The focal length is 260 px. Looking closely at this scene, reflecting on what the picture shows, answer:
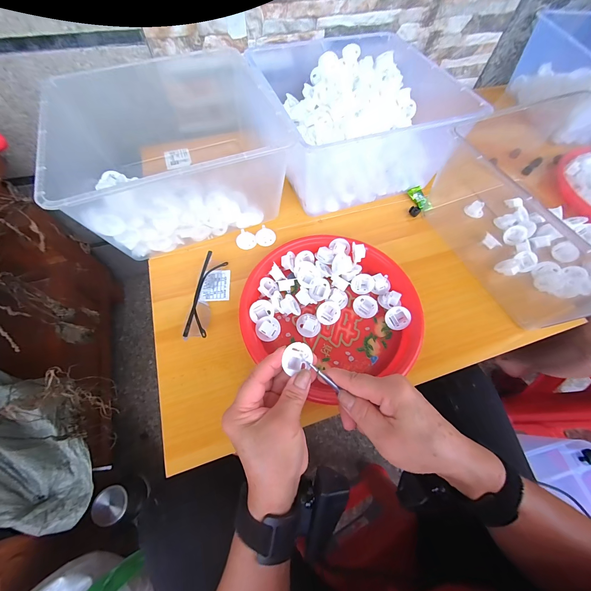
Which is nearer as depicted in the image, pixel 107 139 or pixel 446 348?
pixel 446 348

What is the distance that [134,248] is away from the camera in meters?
0.38

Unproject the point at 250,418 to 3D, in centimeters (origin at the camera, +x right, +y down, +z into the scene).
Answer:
(-3.9, 10.6, 22.6)

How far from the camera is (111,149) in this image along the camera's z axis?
0.48 metres

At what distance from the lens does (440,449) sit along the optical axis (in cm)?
20.0

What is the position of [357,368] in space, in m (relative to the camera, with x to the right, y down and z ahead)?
(0.080, 0.094, 0.338)

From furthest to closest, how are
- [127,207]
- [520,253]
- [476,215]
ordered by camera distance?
[476,215] > [520,253] > [127,207]

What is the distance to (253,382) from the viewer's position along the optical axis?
0.24 meters

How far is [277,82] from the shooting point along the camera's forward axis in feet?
1.82

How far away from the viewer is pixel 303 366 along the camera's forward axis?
0.852 feet

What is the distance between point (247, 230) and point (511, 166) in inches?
21.35

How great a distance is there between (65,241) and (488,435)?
93.5 centimetres

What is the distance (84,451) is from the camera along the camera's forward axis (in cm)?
43.7

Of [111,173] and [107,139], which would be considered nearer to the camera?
[111,173]

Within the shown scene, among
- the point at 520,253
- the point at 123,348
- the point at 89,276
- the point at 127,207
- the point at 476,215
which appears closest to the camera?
the point at 127,207

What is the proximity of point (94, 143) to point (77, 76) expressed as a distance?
98mm

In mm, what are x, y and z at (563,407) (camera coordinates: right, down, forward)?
(647, 270, 631)

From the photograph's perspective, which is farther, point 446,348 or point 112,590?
point 112,590

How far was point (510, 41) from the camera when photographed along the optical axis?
0.59 meters

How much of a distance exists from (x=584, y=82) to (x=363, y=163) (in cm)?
43.0

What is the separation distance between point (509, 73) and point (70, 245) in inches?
46.23

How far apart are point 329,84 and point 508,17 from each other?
0.44m

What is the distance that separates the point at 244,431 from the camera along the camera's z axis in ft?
0.72
